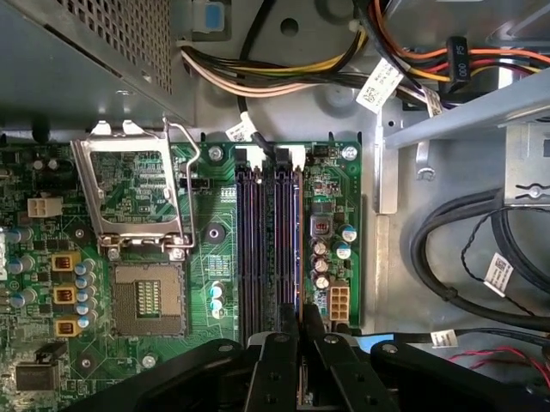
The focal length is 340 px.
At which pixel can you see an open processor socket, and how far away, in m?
(148, 295), 0.189 m

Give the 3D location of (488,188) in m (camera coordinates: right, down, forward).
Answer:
(0.125, -0.012, 0.197)

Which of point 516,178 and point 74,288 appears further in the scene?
point 74,288

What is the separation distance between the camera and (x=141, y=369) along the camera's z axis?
193 millimetres

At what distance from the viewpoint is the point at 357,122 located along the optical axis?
19.3cm

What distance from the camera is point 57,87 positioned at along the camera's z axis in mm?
109

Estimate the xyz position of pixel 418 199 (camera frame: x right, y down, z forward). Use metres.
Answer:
(0.084, -0.006, 0.200)

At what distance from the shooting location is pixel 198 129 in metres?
0.193

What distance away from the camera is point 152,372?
0.089 meters

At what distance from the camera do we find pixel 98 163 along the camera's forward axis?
179 millimetres

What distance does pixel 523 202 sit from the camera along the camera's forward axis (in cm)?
14.2

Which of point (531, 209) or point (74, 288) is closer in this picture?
point (531, 209)

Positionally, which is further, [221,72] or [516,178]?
[221,72]

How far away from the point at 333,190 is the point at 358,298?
6.3cm

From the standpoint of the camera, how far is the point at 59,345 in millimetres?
191

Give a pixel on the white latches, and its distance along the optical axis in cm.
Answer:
(296, 157), 16.6 cm

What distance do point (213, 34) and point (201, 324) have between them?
0.163 m

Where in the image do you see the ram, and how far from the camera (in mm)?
(297, 249), 172 mm

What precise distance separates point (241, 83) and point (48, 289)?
15.8cm

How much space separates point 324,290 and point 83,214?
0.455 ft
